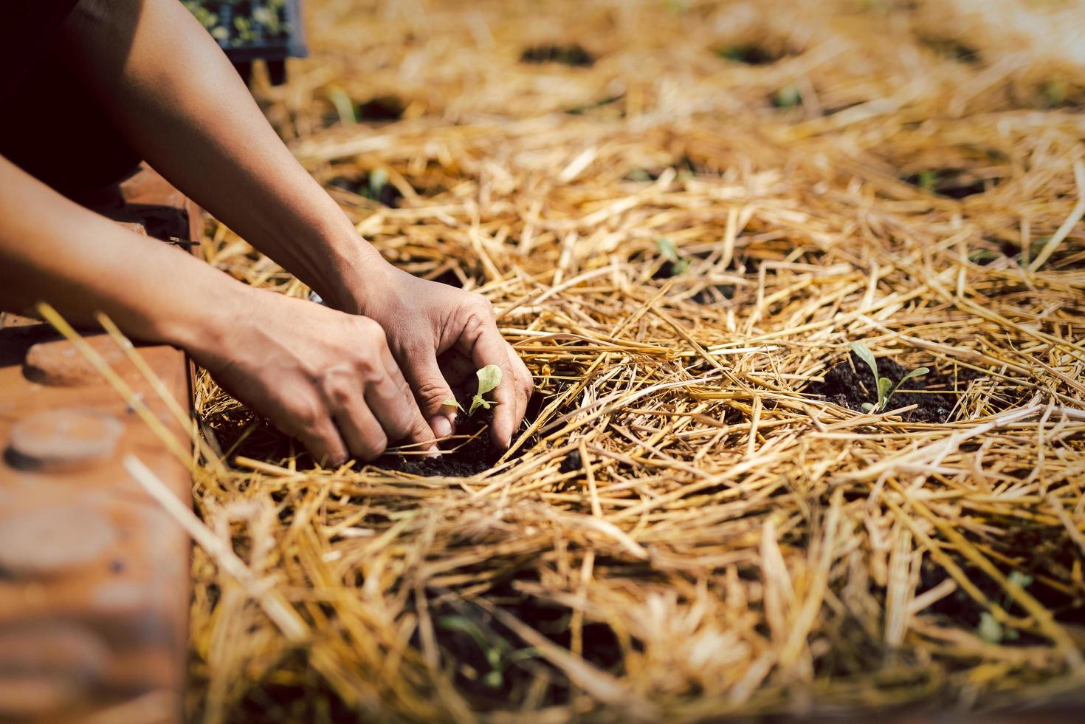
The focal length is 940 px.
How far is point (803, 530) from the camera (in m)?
0.50
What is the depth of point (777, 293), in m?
0.74
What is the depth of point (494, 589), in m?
0.50
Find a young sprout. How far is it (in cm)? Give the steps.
Pixel: (881, 380)
Edges: (853, 342), (894, 393)
Span in pixels = √((894 − 853)² + (393 − 342)²) = 65 px
Physical span ≈ 4.3 cm
Depth = focal length × physical span / span in pixels = 940 × 4.3 / 65 = 62.2 cm
